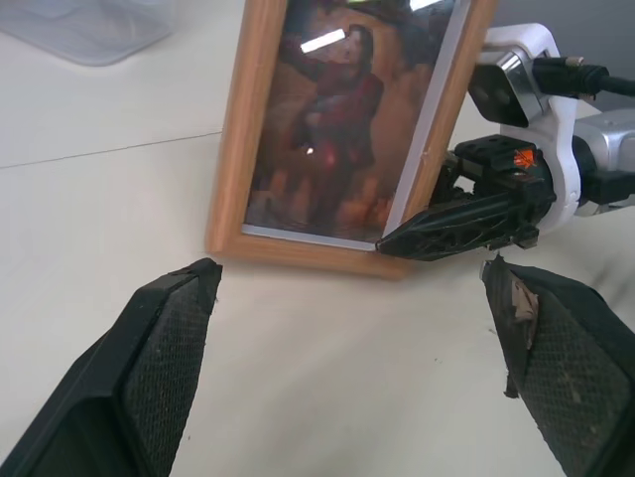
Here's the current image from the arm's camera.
> How far does the spot at (549, 80) lie from the point of view of this shot? [metres] Roughly is fine. Just the number.
0.18
> Depth of the spot at (259, 42) from the viewer? [metres] Roughly is fine. Just the number.
0.17
> How far does the spot at (486, 269) sit from the spot at (549, 80)? [metres] Roughly is fine. Just the number.
0.13
> Report the depth value at the spot at (602, 120). [metres] Roughly is fine. Just the number.
0.23
> Does the spot at (398, 241) or the spot at (486, 269) sit farther from the camera?
spot at (398, 241)
> What depth would a depth sensor at the camera report for the spot at (183, 253)? [metres] Roughly is fine. Just the number.
0.21
> So how far away from us is the spot at (631, 153) in this picture? [metres] Roughly is fine. Just the number.
0.21
